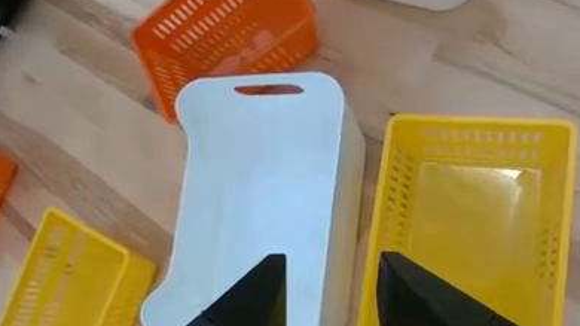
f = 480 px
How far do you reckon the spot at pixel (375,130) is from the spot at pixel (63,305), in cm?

Close to 35.4 cm.

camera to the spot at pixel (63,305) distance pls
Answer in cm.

It's 48.0 cm away.

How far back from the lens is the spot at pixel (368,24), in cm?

I'd say 42.6 cm.

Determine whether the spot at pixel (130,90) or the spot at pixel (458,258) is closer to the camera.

I'd say the spot at pixel (458,258).

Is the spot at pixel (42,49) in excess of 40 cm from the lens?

Yes.

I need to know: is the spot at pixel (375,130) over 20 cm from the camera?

Yes.

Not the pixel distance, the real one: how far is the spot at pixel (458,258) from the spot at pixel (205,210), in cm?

About 20.6 cm.

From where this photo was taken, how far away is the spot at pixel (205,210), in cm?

The depth is 41.4 cm.

